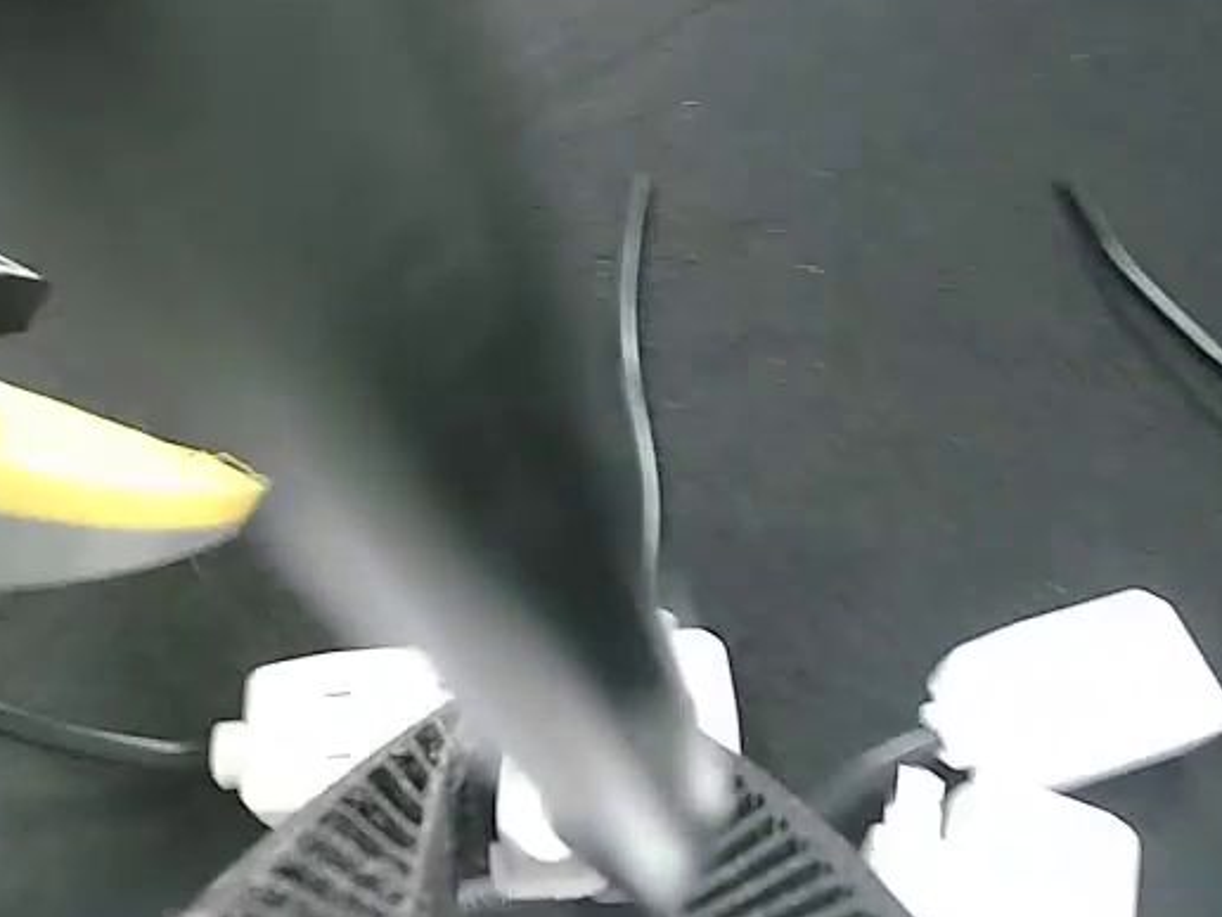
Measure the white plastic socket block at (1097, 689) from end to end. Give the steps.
Real size: about 5.7 cm
Edges: (939, 737), (1204, 657)
Size in pixels = sqrt((1204 - 939)^2 + (737 - 657)^2) = 277 px
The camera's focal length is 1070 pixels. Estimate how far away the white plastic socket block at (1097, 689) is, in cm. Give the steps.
Depth = focal length * real size / size in pixels = 1070 * 5.7 / 277 = 22.0 cm
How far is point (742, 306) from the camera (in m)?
0.260
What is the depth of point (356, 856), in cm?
9.5
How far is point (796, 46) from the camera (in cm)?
29.8
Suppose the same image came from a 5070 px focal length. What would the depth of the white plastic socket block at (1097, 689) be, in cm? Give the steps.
Depth = focal length * real size / size in pixels = 5070 * 5.7 / 277 = 104.3 cm
